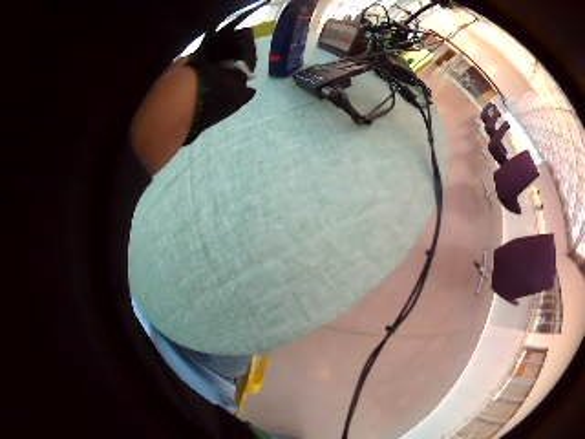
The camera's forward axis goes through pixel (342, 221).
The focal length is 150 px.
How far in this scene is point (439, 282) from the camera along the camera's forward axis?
0.17 m

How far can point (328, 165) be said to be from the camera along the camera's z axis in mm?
162

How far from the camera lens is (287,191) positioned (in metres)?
0.14
